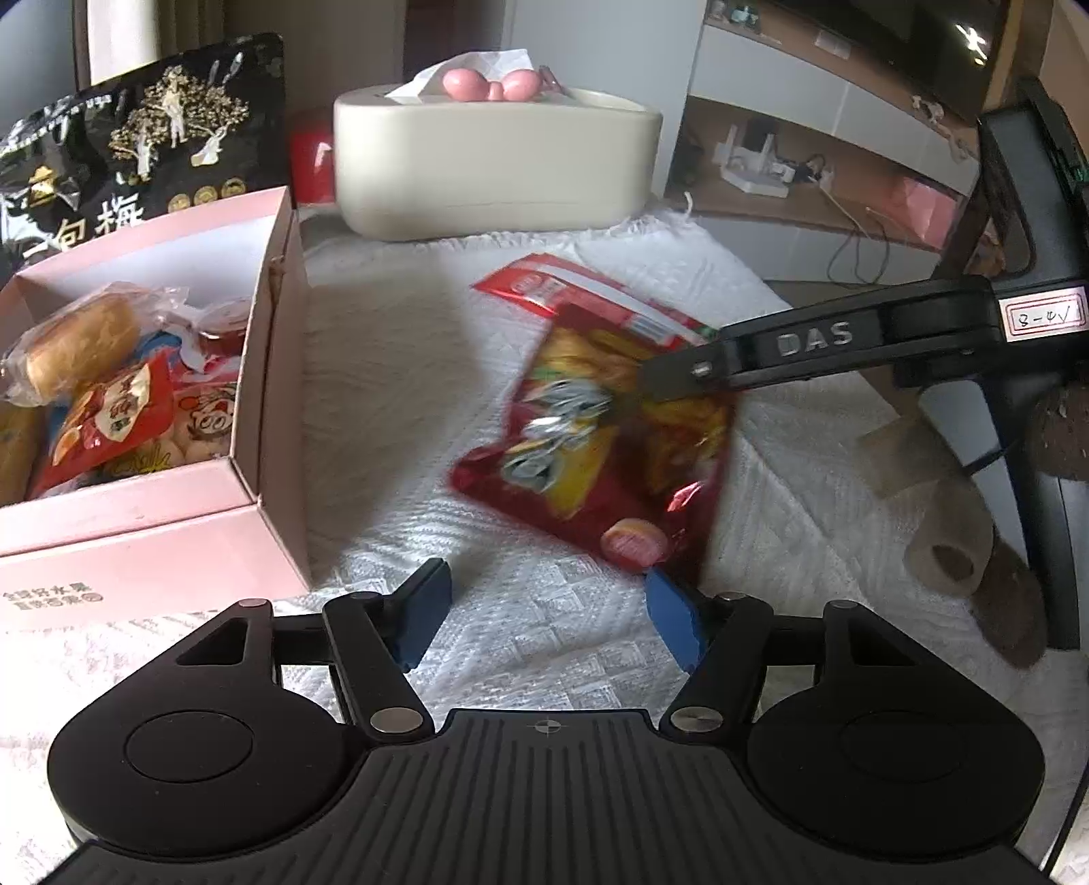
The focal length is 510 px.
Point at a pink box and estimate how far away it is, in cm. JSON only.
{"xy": [213, 533], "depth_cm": 11.4}
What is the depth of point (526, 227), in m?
0.337
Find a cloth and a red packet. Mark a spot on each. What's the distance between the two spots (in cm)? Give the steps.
Cloth: pixel (414, 361), depth ≈ 23.6 cm
Red packet: pixel (618, 474), depth ≈ 19.9 cm
Difference in the image plane ≈ 10.5 cm
Depth difference = 23.6 - 19.9 = 3.7 cm
Straight-line distance = √(difference in the image plane² + depth difference²) = √(10.5² + 3.7²) = 11.1 cm
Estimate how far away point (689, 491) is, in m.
0.197
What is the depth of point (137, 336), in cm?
18.1
